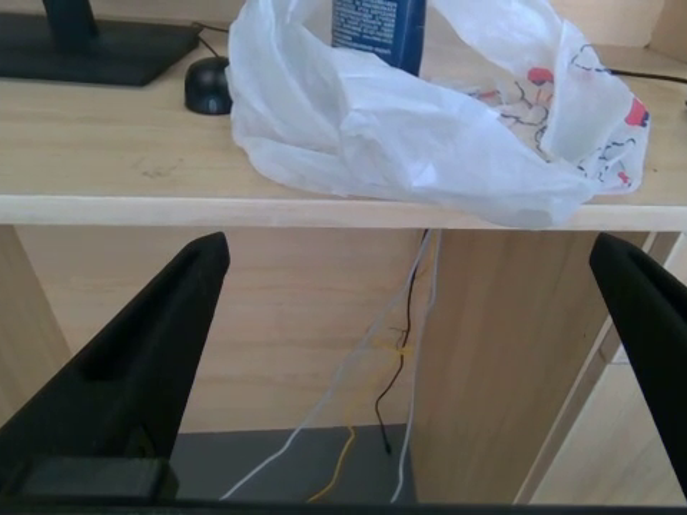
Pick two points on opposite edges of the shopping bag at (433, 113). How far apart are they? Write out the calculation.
Actual span ≈ 30.6 cm
Edge pixels: (232, 113), (649, 113)
Span in the image = 649 - 232 = 417 px
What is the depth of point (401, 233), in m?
0.849
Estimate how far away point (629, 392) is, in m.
0.424
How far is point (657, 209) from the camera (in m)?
0.293
